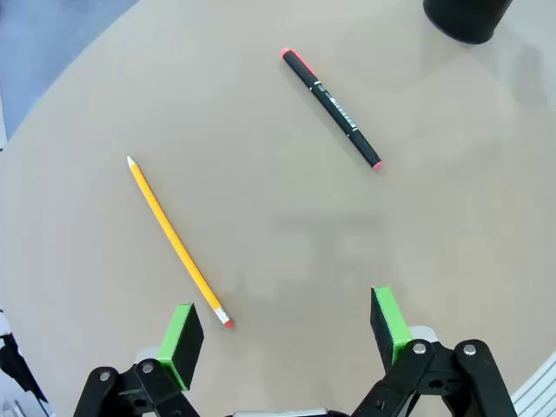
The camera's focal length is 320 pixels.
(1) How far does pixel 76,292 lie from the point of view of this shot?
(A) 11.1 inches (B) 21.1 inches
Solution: (A)
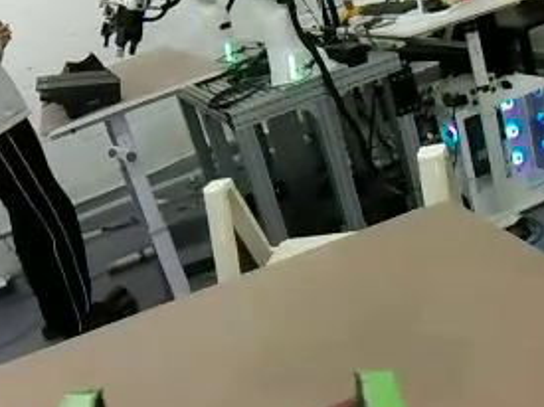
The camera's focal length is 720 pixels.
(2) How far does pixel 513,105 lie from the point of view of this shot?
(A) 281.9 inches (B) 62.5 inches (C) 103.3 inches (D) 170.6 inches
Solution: (C)
